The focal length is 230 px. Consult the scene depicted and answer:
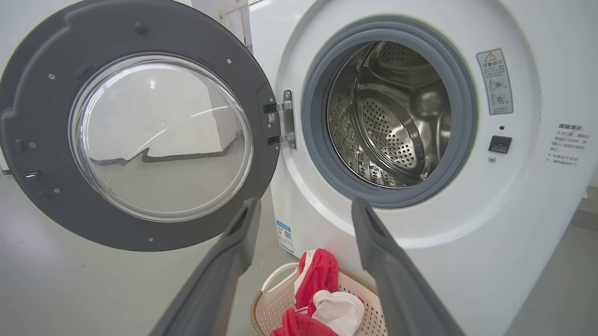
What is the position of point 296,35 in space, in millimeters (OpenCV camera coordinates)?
(-2, -301, 454)

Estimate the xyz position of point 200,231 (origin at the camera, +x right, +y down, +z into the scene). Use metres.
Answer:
(-0.216, 0.100, 0.511)

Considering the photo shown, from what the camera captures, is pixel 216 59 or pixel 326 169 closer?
pixel 216 59

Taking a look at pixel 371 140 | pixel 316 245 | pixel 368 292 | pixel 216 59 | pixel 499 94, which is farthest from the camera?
pixel 371 140

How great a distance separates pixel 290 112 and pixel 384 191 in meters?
0.28

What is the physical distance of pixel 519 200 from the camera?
11.51 inches

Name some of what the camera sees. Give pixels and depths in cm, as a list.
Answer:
- basket (270, 303): 52.1 cm
- door (42, 196): 34.7 cm
- drum (387, 131): 76.8 cm

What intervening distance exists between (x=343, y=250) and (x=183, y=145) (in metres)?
0.43

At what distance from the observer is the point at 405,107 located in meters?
0.70

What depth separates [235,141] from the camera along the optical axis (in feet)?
1.58

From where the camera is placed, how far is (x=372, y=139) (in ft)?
2.67

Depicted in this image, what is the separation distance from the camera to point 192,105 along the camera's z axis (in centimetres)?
41.2

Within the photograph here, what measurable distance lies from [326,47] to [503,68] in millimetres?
277

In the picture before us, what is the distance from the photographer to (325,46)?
428mm

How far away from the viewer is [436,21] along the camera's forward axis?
0.30 meters

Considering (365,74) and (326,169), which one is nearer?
(326,169)

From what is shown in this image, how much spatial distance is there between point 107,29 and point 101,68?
5.7 cm

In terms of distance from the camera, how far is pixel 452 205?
37.2 cm
